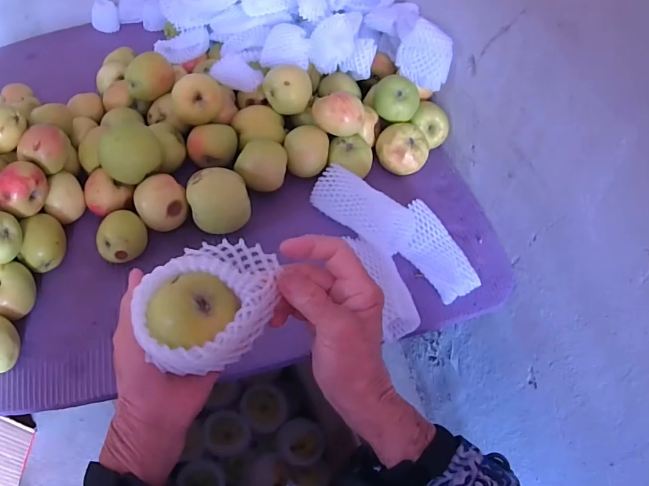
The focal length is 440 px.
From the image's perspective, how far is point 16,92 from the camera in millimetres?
538

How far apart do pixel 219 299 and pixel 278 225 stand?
0.239m

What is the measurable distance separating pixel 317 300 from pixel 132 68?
431 mm

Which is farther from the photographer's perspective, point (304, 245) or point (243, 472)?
point (243, 472)

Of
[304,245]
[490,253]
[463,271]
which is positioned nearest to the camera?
[304,245]

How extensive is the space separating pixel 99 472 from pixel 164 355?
4.14 inches

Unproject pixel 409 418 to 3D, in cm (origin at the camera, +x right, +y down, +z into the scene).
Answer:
(6.5, 12.2, 29.1)

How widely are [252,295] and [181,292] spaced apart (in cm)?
4.7

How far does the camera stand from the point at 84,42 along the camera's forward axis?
28.44 inches

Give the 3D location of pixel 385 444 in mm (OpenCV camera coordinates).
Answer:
(50, 143, 293)

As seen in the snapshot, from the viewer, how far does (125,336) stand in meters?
0.285

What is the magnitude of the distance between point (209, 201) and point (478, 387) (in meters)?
0.507

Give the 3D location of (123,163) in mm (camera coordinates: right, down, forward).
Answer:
(-217, -90, 441)

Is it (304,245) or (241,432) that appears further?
(241,432)

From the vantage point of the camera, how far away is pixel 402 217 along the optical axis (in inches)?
19.46

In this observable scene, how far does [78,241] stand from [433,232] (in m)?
0.418

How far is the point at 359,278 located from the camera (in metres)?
0.310

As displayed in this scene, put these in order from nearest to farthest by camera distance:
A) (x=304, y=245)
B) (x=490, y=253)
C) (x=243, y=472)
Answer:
(x=304, y=245) < (x=490, y=253) < (x=243, y=472)

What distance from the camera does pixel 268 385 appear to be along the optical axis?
71.3cm

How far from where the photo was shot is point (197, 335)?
275 millimetres

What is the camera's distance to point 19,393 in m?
0.351

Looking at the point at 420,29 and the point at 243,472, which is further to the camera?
the point at 243,472

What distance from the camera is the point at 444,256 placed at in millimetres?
500
